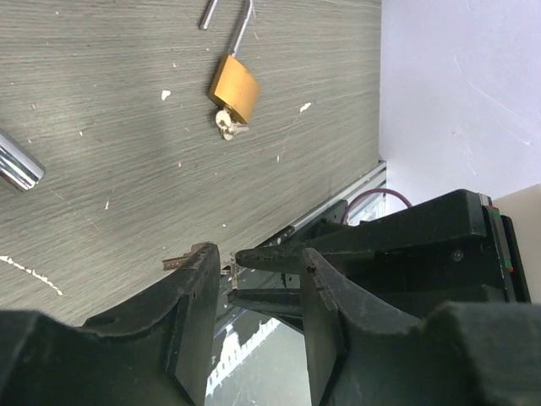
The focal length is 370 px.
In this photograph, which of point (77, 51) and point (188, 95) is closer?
point (77, 51)

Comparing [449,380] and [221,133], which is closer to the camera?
[449,380]

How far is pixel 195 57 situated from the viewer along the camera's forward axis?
33.4 centimetres

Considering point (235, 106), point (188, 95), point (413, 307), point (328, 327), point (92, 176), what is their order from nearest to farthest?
point (328, 327) → point (413, 307) → point (92, 176) → point (188, 95) → point (235, 106)

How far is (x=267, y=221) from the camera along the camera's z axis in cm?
46.6

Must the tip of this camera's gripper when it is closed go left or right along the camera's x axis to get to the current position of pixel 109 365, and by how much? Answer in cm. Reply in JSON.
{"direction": "left", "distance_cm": 1.6}

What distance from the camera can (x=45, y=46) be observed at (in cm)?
23.2

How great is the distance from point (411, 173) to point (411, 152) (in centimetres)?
4.5

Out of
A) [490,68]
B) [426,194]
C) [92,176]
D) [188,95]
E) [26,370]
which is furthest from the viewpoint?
[426,194]

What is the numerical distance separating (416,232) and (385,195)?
26.48 inches

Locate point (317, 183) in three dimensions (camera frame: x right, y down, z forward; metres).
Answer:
(0.071, -0.030, 0.559)

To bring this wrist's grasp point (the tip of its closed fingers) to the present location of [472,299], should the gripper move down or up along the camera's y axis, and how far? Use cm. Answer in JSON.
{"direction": "down", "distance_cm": 2.0}

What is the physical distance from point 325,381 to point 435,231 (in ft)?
0.358

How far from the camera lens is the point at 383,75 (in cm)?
73.0

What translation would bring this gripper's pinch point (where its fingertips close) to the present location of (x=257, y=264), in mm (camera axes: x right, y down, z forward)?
(-2, 15, 50)

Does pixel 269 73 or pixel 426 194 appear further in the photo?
pixel 426 194

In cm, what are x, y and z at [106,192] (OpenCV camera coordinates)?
(-12.8, -0.8, 28.0)

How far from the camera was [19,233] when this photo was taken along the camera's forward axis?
0.235 m

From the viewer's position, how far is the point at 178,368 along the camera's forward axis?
72mm

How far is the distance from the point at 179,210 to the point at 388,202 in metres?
0.586

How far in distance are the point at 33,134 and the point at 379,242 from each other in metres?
0.224

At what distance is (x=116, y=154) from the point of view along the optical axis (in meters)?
0.283

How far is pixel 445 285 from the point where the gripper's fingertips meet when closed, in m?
0.089

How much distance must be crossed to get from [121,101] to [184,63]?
7.5cm

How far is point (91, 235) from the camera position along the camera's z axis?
0.276 metres

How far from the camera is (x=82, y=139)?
26.0 centimetres

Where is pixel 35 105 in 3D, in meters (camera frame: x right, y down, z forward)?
(-0.152, -0.063, 0.232)
